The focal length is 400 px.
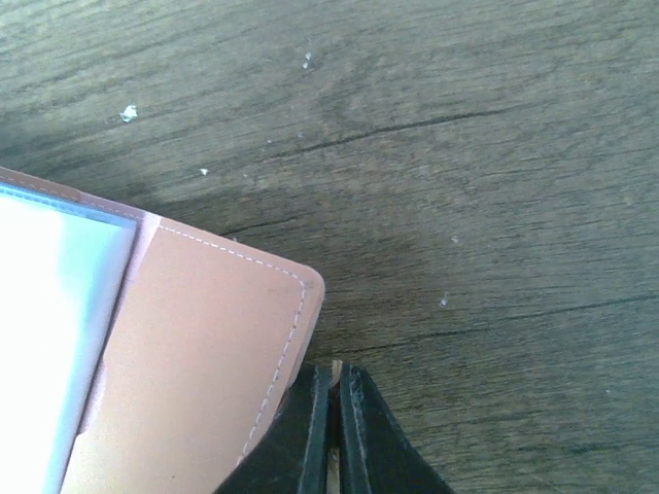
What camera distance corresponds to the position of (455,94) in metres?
0.116

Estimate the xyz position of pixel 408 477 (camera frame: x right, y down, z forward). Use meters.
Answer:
(0.011, 0.030, 0.052)

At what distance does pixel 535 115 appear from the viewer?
0.368 feet

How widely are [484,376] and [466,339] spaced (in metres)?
0.011

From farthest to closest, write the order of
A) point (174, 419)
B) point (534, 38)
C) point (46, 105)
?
point (46, 105) > point (534, 38) > point (174, 419)

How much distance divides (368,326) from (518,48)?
9.1 cm

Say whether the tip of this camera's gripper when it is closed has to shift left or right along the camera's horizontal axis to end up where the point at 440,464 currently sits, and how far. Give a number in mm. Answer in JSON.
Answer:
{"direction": "right", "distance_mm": 29}

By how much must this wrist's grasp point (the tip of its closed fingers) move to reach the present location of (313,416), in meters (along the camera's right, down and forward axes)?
(-0.004, -0.005, -0.025)

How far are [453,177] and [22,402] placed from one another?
125 mm

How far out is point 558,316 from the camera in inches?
4.18

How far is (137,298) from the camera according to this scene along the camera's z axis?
0.325 feet

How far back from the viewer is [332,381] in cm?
8.7

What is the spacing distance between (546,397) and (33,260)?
5.22 inches

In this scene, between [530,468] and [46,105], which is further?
[46,105]

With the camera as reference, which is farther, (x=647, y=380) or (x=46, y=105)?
(x=46, y=105)

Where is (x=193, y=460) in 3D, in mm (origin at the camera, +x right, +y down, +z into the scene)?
(-30, 48, 89)

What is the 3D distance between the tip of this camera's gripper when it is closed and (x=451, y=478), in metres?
0.044

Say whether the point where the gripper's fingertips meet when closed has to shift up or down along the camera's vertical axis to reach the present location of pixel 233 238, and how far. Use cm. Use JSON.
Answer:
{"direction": "up", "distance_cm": 3.7}

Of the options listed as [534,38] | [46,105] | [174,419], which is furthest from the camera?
[46,105]

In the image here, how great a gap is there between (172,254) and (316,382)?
4.8 cm

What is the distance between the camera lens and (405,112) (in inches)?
4.67

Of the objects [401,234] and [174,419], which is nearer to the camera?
[174,419]

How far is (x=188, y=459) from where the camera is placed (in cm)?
8.9

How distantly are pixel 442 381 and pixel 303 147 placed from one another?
7.9cm

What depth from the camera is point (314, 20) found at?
0.415ft

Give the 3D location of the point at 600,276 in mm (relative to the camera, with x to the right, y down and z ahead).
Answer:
(72, 8, 105)

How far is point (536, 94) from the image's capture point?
0.113 metres
